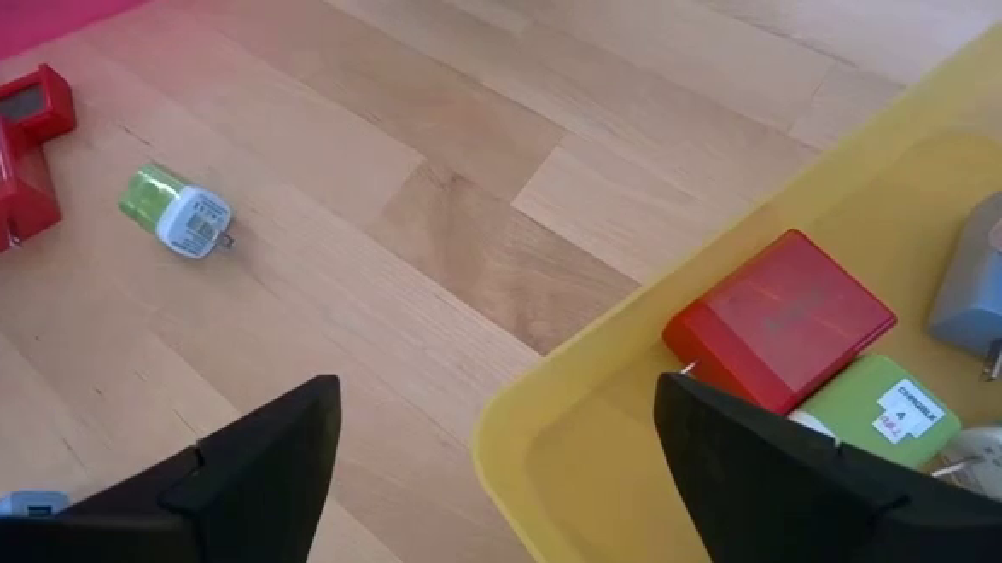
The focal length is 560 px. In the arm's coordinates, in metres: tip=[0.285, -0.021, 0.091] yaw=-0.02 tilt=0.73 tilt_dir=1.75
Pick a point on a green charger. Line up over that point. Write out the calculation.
Green charger: at (874, 408)
Going straight down, the gripper lands at: (534, 455)
Gap right in the picture ~ 0.103 m
Gap up in the picture ~ 0.010 m
Picture right, in the arm's axes = (cos(yaw), sin(yaw)) = (cos(-0.02), sin(-0.02)) = (1.000, -0.020)
Picture up, in the arm's axes = (-sin(yaw), cos(yaw)) = (0.020, 1.000)
Move = gap right * picture right + gap up * picture up = 0.103 * (1.000, -0.020) + 0.010 * (0.020, 1.000) = (0.103, 0.008) m
New position = tip + move = (0.285, -0.021) + (0.103, 0.008) = (0.388, -0.013) m
Length of the move = sqrt(0.103**2 + 0.008**2) = 0.103 m
Already lined up (within 0.02 m)? 0.103 >= 0.02, so no
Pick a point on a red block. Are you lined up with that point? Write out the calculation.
Red block: at (787, 318)
Going straight down, the gripper lands at: (534, 455)
Gap right in the picture ~ 0.086 m
Gap up in the picture ~ 0.041 m
Picture right, in the arm's axes = (cos(yaw), sin(yaw)) = (cos(-0.02), sin(-0.02)) = (1.000, -0.020)
Picture up, in the arm's axes = (-sin(yaw), cos(yaw)) = (0.020, 1.000)
Move = gap right * picture right + gap up * picture up = 0.086 * (1.000, -0.020) + 0.041 * (0.020, 1.000) = (0.087, 0.039) m
New position = tip + move = (0.285, -0.021) + (0.087, 0.039) = (0.372, 0.018) m
Length of the move = sqrt(0.087**2 + 0.039**2) = 0.095 m
Lined up (within 0.02 m)? 0.095 >= 0.02, so no
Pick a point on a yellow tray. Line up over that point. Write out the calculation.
Yellow tray: at (570, 466)
Going straight down, the gripper lands at: (534, 455)
Gap right in the picture ~ 0.013 m
Gap up in the picture ~ -0.004 m
Picture right, in the arm's axes = (cos(yaw), sin(yaw)) = (cos(-0.02), sin(-0.02)) = (1.000, -0.020)
Picture up, in the arm's axes = (-sin(yaw), cos(yaw)) = (0.020, 1.000)
Move = gap right * picture right + gap up * picture up = 0.013 * (1.000, -0.020) + (-0.004) * (0.020, 1.000) = (0.013, -0.004) m
New position = tip + move = (0.285, -0.021) + (0.013, -0.004) = (0.298, -0.025) m
Length of the move = sqrt(0.013**2 + (-0.004)**2) = 0.014 m
Already lined up (within 0.02 m)? 0.014 < 0.02, so yes
